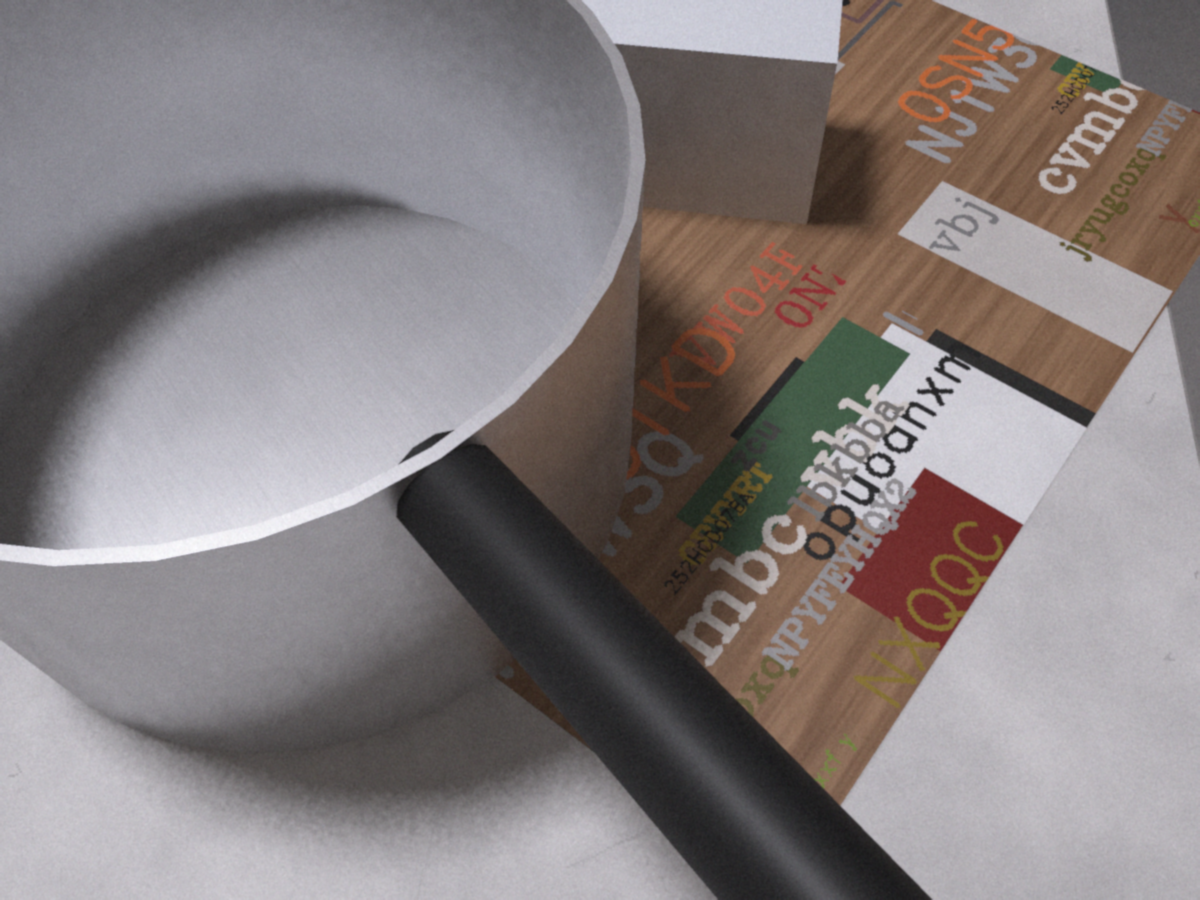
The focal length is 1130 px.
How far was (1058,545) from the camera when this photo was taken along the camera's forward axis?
320mm

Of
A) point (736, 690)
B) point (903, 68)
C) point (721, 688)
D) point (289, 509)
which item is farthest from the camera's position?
point (903, 68)

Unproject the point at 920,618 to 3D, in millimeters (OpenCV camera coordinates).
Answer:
(88, 46, 308)

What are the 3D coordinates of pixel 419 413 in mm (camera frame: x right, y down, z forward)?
(-55, -11, 343)

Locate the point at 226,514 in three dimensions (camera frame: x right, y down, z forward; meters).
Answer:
(-0.108, 0.019, 0.326)

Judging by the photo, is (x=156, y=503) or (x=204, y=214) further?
(x=204, y=214)

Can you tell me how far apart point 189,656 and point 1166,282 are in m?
0.319

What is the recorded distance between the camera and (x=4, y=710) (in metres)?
0.301

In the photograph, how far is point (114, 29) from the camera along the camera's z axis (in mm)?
318

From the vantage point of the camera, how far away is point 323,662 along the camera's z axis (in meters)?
0.247

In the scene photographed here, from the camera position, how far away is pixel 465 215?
14.98 inches

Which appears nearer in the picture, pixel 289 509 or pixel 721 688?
pixel 721 688

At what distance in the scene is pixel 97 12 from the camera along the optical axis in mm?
312

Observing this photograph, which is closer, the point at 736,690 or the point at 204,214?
the point at 736,690

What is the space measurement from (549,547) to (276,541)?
0.163 feet

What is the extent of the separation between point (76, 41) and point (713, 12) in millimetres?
184

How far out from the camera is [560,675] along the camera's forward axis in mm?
176

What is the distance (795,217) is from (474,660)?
193 millimetres

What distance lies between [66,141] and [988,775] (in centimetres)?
31.2

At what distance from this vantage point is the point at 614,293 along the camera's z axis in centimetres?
23.1

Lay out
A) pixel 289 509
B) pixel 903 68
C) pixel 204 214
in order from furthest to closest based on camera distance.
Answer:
pixel 903 68 → pixel 204 214 → pixel 289 509

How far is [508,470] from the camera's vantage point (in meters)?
0.207

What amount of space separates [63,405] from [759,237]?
0.757 feet
